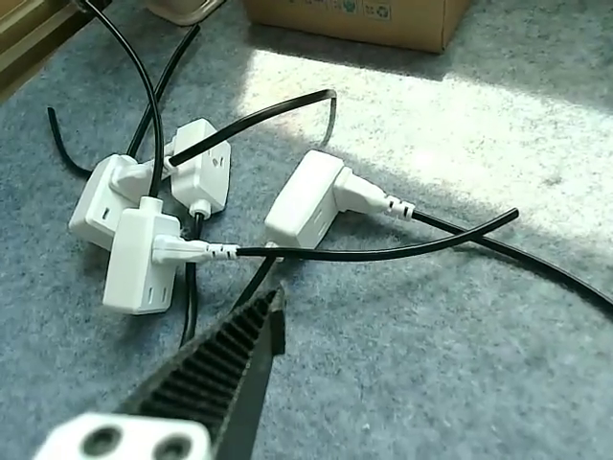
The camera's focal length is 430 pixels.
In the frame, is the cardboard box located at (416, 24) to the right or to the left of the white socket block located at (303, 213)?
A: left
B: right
B

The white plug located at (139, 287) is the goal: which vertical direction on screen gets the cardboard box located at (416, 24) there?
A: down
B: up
A

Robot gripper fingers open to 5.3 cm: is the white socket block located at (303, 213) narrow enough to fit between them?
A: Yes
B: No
A

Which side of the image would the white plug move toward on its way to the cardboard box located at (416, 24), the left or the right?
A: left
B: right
B

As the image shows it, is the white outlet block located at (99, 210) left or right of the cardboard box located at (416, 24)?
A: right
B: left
B

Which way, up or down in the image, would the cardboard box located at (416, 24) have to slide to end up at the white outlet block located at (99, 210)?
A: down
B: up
A

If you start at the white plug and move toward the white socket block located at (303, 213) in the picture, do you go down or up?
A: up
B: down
A

